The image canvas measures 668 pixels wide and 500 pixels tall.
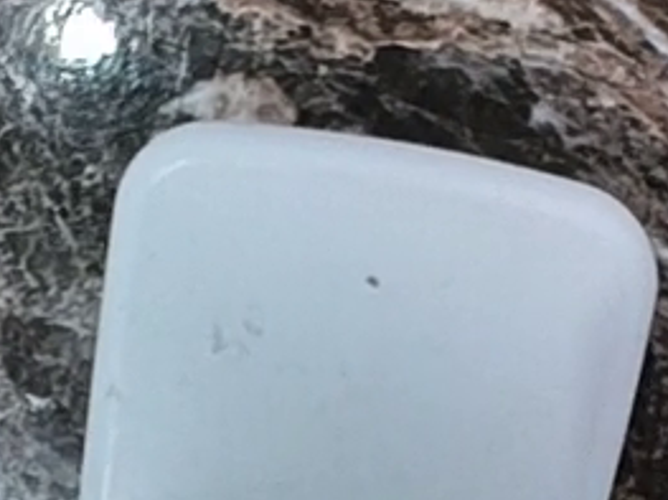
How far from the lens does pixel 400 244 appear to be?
8.0 centimetres

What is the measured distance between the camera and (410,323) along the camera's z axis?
0.263 ft

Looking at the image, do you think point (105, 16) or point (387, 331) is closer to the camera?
point (387, 331)

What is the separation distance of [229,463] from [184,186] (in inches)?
1.06

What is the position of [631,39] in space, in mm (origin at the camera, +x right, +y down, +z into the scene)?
(34, -25, 95)

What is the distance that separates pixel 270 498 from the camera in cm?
8.1

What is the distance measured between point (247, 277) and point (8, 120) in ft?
0.14

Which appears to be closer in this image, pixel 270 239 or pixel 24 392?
pixel 270 239

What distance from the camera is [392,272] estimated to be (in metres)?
0.08

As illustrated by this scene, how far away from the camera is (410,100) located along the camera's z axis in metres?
0.10

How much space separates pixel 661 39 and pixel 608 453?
0.05 m

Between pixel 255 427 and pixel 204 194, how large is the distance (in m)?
0.02

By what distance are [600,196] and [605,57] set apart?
23 millimetres

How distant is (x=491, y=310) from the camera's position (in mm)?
80

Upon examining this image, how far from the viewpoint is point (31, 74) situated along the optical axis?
0.333ft

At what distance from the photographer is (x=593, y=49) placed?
0.10m

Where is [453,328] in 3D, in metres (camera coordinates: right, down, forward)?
(0.011, 0.007, 0.080)

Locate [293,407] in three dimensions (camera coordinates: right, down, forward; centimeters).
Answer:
(-0.4, 1.5, 8.1)

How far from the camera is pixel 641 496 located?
9.6cm
